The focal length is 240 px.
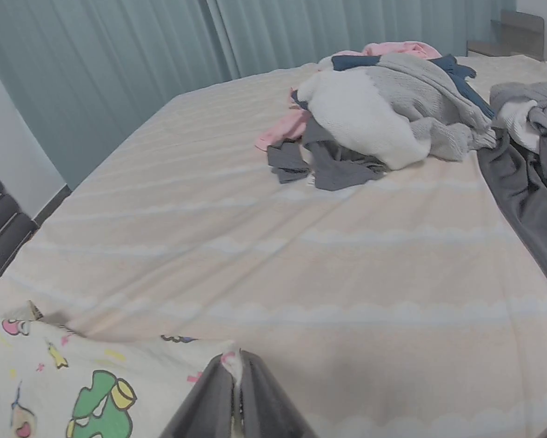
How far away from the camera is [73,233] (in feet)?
1.063

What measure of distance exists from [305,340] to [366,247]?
98mm

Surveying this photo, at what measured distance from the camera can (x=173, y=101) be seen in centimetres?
97.2

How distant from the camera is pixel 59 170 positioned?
1.555 meters

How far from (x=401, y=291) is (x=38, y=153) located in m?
2.300

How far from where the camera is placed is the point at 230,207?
11.30 inches

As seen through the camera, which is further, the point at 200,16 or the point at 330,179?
the point at 200,16

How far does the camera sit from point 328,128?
0.270 meters

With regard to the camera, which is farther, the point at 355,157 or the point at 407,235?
the point at 355,157

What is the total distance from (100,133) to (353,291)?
73.83 inches

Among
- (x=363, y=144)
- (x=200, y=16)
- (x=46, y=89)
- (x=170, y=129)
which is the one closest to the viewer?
(x=363, y=144)

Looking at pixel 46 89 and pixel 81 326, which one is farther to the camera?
pixel 46 89

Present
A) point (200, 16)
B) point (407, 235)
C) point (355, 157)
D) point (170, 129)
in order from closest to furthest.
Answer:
1. point (407, 235)
2. point (355, 157)
3. point (170, 129)
4. point (200, 16)

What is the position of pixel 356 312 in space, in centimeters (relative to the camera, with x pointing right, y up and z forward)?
(6.2, -6.7, 16.7)

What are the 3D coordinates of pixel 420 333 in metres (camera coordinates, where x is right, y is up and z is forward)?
(0.104, -0.076, 0.146)

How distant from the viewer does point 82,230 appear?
325 mm

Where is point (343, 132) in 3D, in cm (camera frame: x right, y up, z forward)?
(8.0, 9.6, 26.4)

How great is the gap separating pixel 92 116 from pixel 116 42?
56.3 centimetres

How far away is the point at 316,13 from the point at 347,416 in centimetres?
141.3

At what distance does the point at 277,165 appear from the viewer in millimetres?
312

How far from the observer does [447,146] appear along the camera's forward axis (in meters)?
0.270

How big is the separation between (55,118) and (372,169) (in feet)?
6.730

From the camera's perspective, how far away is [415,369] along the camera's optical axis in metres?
0.129
